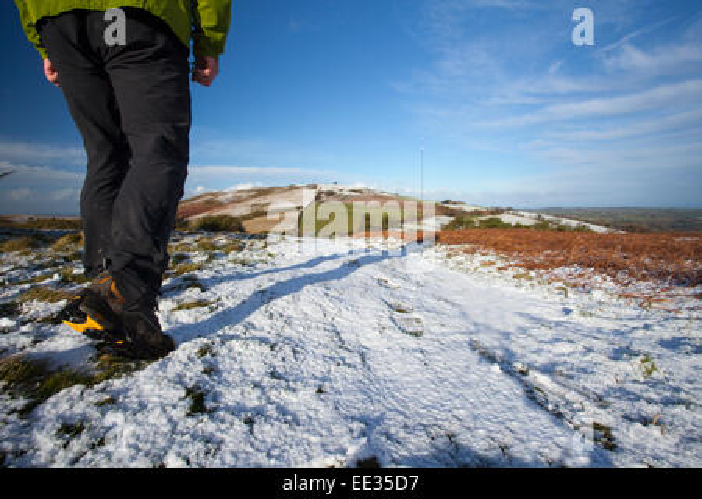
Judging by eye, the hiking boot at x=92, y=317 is 942mm from the camera.
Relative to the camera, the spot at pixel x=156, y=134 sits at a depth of 937mm.
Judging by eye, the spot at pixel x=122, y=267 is 911mm from the camera.
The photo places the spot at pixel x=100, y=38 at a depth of 933mm.
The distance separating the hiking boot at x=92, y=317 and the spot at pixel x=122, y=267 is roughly 180mm.
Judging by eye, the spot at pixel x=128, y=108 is 949mm from the camera.
